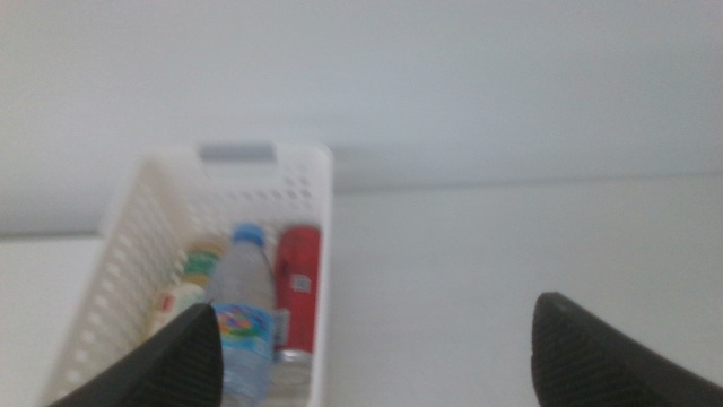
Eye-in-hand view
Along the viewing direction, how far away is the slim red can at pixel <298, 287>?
47.6 cm.

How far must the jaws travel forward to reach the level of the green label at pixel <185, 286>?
34.6 cm.

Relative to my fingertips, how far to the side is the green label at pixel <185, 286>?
17.7 cm left.

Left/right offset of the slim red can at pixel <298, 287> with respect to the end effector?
6.2 cm left.

